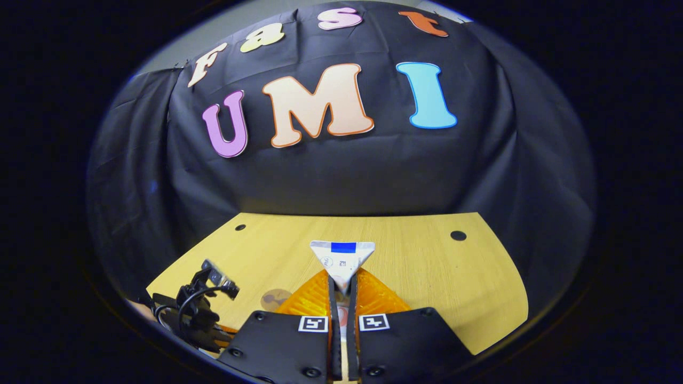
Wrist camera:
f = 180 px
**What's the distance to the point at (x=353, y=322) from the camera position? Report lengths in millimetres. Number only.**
63

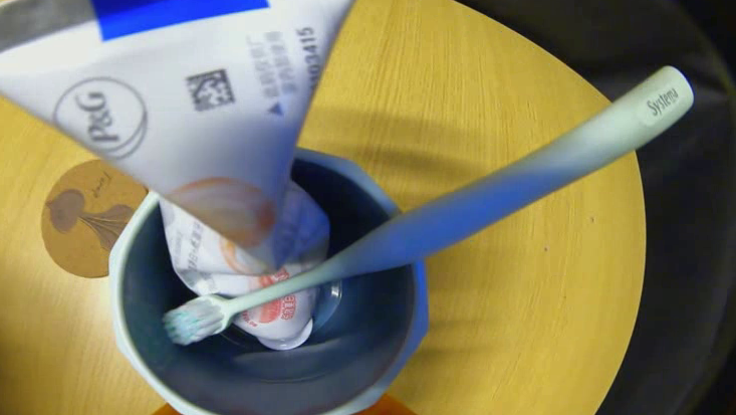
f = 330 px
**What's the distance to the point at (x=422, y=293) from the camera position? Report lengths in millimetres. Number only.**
82

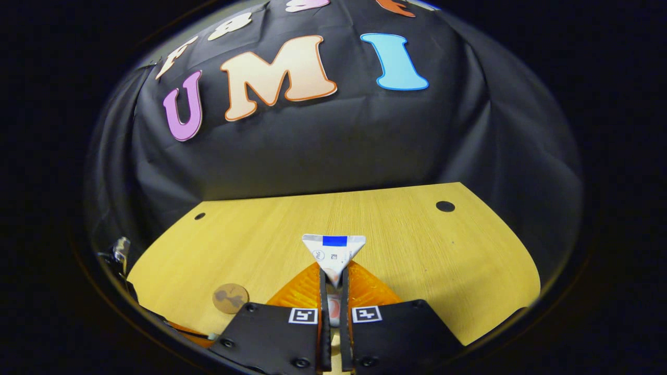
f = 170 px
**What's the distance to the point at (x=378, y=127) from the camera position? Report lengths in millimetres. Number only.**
430

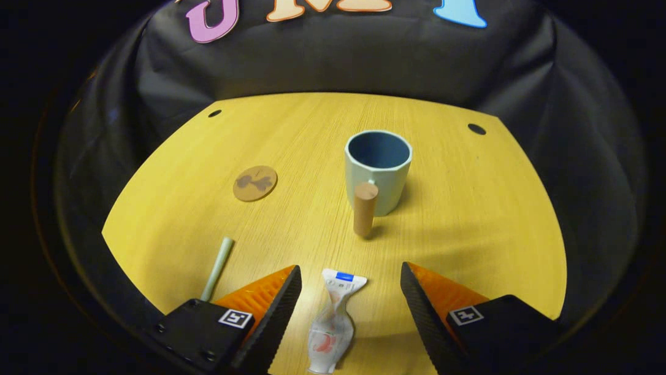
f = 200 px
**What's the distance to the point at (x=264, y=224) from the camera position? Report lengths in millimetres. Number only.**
271

